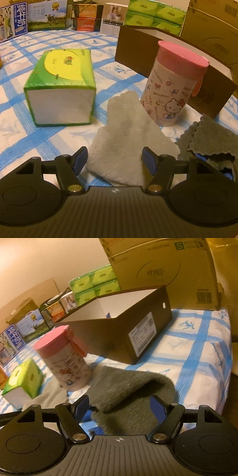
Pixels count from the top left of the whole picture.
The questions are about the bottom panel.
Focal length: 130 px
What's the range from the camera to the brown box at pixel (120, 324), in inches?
10.1

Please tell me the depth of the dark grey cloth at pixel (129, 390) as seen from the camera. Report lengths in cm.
19.0

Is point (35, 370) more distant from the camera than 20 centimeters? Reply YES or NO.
YES

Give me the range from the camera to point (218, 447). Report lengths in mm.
39

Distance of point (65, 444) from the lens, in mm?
49

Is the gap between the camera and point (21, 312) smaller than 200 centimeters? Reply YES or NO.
YES

